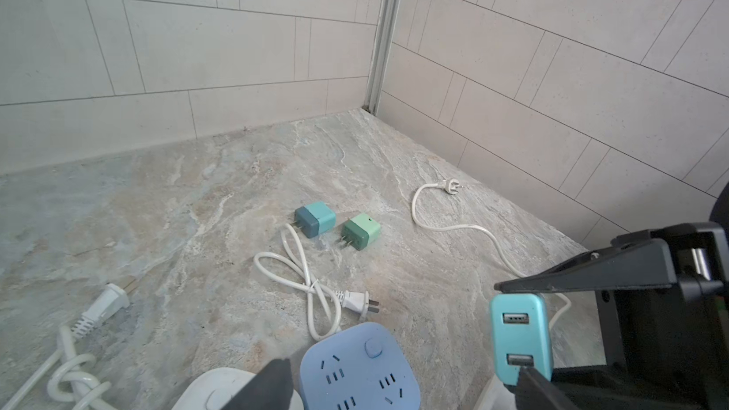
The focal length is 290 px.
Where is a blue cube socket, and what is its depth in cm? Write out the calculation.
Position in the image: (519, 310)
Endpoints: (491, 341), (549, 335)
Apparent size = √((549 - 491)² + (341 - 335)²) = 58 px
Physical size ≈ 2.8 cm
Depth = focal length × physical size / apparent size = 290 × 2.8 / 58 = 14.0 cm
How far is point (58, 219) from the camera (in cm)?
34.8
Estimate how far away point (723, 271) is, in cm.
13.5
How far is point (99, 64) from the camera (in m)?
0.41
